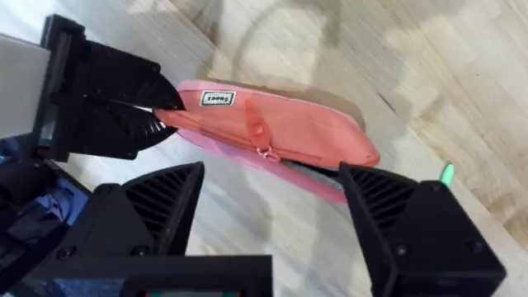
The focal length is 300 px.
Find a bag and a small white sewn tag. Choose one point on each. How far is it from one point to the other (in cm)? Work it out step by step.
Bag: at (259, 127), depth ~ 27.2 cm
Small white sewn tag: at (213, 97), depth ~ 31.2 cm
Gap across the image ~ 5.9 cm
Depth gap = 31.2 - 27.2 = 4.0 cm
Total distance = sqrt(gap across the image**2 + depth gap**2) = sqrt(5.9**2 + 4.0**2) = 7.1 cm
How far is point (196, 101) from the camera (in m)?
0.32
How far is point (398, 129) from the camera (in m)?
0.34
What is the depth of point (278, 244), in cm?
42.8
